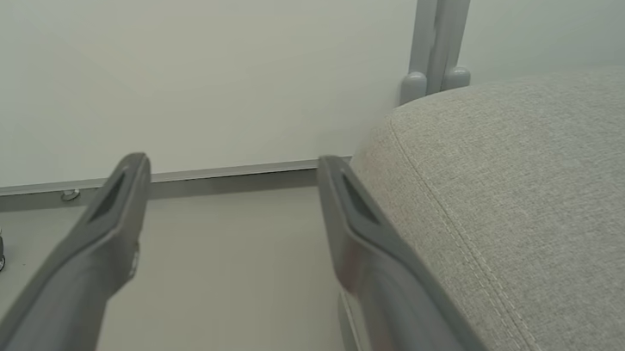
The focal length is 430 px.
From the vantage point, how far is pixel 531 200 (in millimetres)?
316

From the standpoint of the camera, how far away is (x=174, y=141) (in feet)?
2.36

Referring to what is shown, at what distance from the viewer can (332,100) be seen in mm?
725

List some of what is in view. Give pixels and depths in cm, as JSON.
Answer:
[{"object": "seat", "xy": [597, 227], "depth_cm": 29.1}]

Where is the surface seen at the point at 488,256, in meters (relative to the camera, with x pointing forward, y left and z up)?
(0.300, -0.108, -0.050)

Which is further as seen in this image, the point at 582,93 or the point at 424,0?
the point at 424,0

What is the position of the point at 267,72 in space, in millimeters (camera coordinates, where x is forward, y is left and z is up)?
(672, 71, 165)

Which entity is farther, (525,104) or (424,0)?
(424,0)

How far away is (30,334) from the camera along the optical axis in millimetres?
58

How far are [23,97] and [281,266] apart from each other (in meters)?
0.51

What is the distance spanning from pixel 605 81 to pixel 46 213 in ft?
2.90

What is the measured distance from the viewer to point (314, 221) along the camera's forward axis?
2.548 feet

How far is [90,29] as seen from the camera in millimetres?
572

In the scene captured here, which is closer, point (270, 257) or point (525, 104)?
point (525, 104)

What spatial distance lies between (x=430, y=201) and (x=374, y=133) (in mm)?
124

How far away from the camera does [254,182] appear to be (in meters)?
0.86

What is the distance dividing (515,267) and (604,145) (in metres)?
0.13

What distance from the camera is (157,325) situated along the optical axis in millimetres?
604
